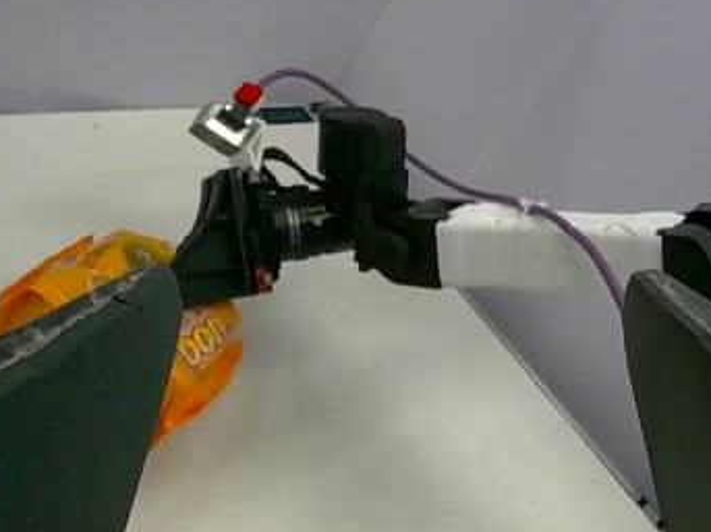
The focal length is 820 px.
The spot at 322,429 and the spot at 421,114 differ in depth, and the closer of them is the spot at 322,429.
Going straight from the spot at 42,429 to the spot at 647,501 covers 92.9 centimetres.
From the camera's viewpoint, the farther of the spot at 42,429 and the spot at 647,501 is the spot at 647,501.
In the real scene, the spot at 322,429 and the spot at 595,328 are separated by 36.5 centimetres, point to point.
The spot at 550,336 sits 98.0 centimetres from the camera.
